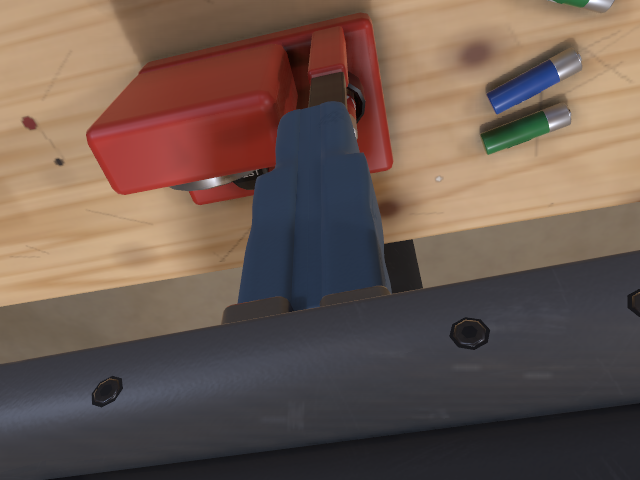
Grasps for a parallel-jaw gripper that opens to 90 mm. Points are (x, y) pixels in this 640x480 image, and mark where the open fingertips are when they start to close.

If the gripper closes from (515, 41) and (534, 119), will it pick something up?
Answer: No

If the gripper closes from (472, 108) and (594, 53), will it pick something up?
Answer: Yes

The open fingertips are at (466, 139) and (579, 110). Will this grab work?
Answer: Yes

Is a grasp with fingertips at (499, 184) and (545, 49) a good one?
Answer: No

